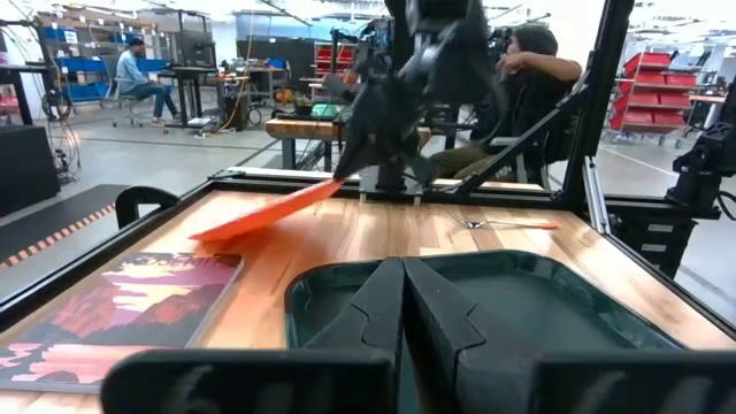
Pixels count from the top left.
| the spot at pixel x=113, y=352 camera distance | 32 cm |
| extra camera distance the spot at pixel x=401, y=232 compared to the spot at pixel x=122, y=397 | 57 cm |
| deeper object, the spot at pixel x=278, y=242 vs the spot at pixel x=156, y=110 | the spot at pixel x=156, y=110 |
| nearer of the spot at pixel x=166, y=273 and the spot at pixel x=31, y=208 | the spot at pixel x=166, y=273 |
